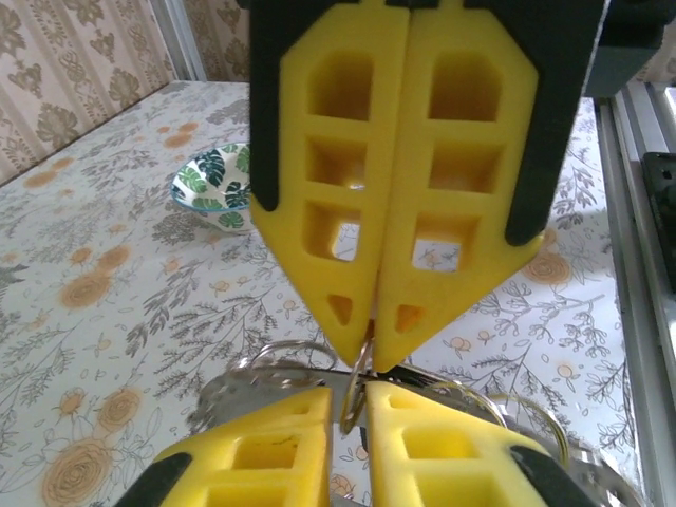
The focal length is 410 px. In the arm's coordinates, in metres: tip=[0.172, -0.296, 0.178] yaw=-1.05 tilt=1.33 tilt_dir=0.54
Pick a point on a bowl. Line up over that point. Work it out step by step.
Bowl: pixel (211, 190)
Going straight down, the gripper lands at: (349, 404)
Offset right in the picture ≈ -0.151 m
Offset up in the picture ≈ 0.320 m
Picture right, in the arm's axes = (cos(yaw), sin(yaw)) = (cos(-1.05), sin(-1.05)) = (0.498, -0.867)
Picture up, in the arm's axes = (-sin(yaw), cos(yaw)) = (0.867, 0.498)
Move = offset right · picture right + offset up · picture up = -0.151 · (0.498, -0.867) + 0.320 · (0.867, 0.498) = (0.202, 0.290) m
Goal = tip + move = (0.172, -0.296) + (0.202, 0.290) = (0.374, -0.006) m
Length of the move = √(0.202² + 0.290²) = 0.353 m
Already lined up (within 0.02 m)? 0.353 ≥ 0.02, so no
